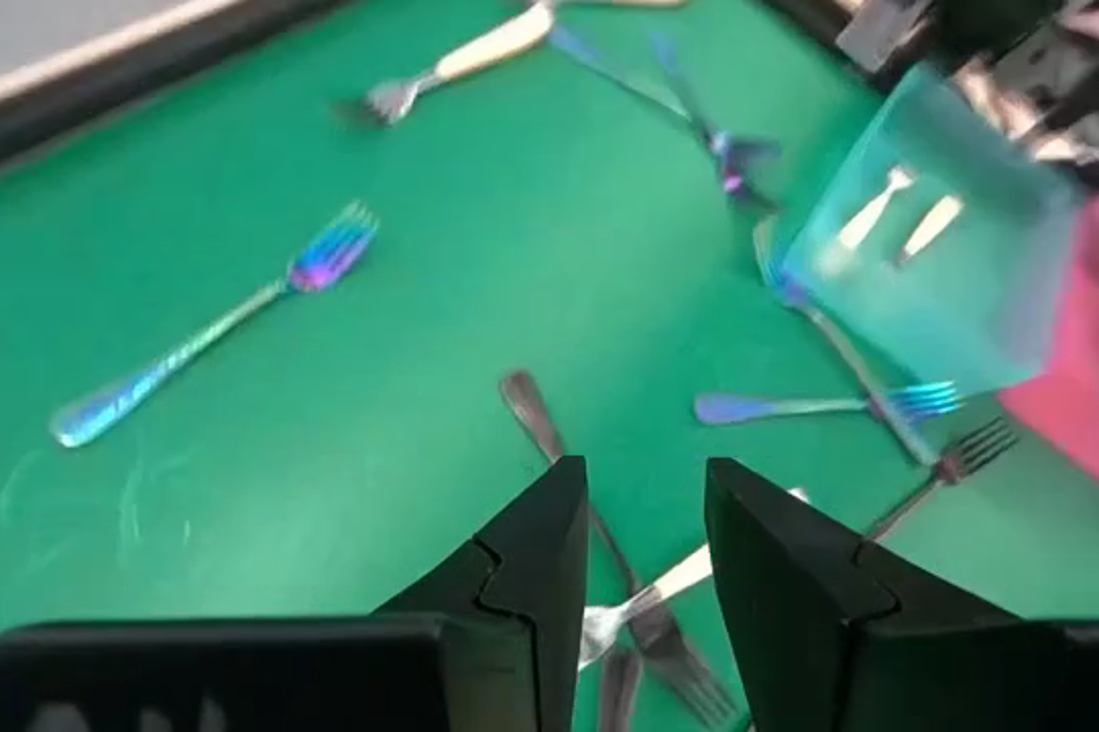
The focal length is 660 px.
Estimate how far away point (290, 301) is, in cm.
34.9
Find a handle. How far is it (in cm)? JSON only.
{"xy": [102, 407], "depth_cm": 29.7}
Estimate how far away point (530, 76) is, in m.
0.48
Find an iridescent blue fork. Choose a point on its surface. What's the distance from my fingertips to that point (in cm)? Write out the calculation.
Where the fingertips would meet: pixel (648, 487), depth ≈ 11.0 cm
Iridescent blue fork: pixel (332, 253), depth ≈ 36.6 cm
Forward = object depth - fingertip depth = 36.6 - 11.0 = 25.6 cm
Right of the fingertips ≈ -15.2 cm
Down from the fingertips ≈ -8.6 cm
Straight-line distance = √(forward² + right² + down²) = √(25.6² + (-15.2)² + (-8.6)²) = 31.0 cm
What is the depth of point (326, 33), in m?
0.43
